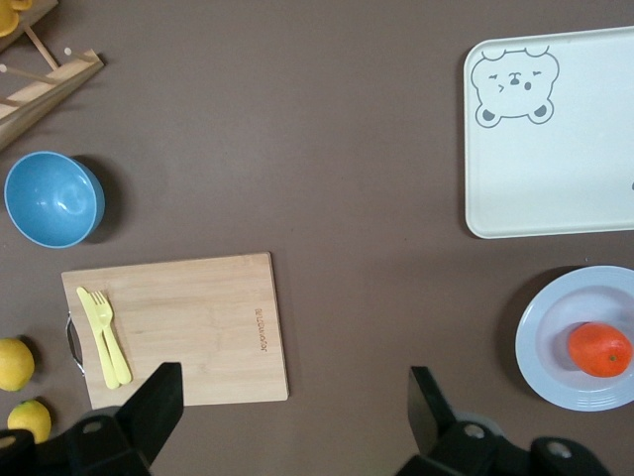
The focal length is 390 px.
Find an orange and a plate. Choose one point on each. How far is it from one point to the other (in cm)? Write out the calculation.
Orange: pixel (599, 349), depth ≈ 51.4 cm
Plate: pixel (549, 98), depth ≈ 51.7 cm
Gap across the image ≈ 34.6 cm
Depth gap = 51.7 − 51.4 = 0.3 cm
Distance = √(gap across the image² + depth gap²) = √(34.6² + 0.3²) = 34.6 cm
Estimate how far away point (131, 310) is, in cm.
59.6
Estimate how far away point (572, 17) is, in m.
0.500
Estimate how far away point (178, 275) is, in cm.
58.1
